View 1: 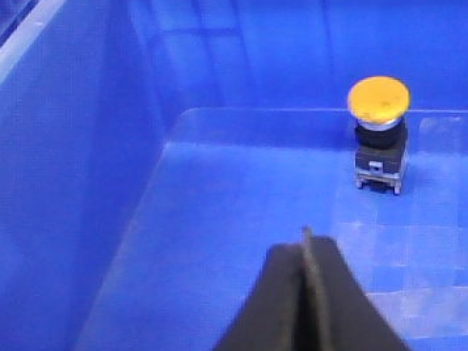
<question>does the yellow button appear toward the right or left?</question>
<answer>Right</answer>
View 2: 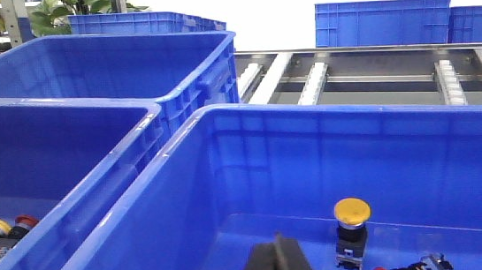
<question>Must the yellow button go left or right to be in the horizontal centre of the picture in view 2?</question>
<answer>Left</answer>
